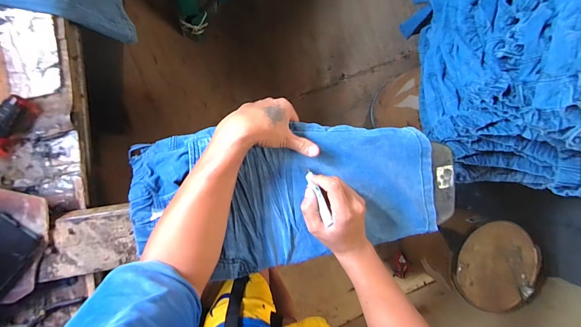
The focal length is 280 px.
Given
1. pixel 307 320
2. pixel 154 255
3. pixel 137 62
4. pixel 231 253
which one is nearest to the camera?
pixel 154 255

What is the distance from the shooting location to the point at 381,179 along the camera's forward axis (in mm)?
480

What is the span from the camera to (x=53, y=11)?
0.432 metres

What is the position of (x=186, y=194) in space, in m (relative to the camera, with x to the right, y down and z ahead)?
(-0.140, 0.042, 0.384)

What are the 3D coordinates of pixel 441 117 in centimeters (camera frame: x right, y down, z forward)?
(38.7, -11.9, 72.5)

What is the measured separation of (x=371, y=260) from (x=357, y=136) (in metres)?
0.198

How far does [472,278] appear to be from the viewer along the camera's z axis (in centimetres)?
108.6

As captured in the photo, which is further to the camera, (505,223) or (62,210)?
(505,223)

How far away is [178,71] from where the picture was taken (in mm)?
1285

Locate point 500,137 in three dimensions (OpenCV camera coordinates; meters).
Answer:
(0.512, -0.062, 0.691)

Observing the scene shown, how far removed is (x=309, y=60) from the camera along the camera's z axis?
1304 millimetres

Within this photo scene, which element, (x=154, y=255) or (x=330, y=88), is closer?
(x=154, y=255)

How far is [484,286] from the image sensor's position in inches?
42.94

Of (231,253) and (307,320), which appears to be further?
(307,320)

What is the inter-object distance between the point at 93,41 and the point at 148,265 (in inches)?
46.10

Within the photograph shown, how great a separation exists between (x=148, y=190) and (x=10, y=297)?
0.814 feet

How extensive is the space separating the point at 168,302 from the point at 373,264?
29.0 centimetres

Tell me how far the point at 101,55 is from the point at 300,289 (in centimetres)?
137.8

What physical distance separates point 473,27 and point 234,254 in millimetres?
723

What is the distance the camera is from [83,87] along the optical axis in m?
0.523

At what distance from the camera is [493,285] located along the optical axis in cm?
110.4

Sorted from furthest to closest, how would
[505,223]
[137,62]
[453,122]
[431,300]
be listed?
[431,300] → [137,62] → [505,223] → [453,122]

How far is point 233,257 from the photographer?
44.8cm
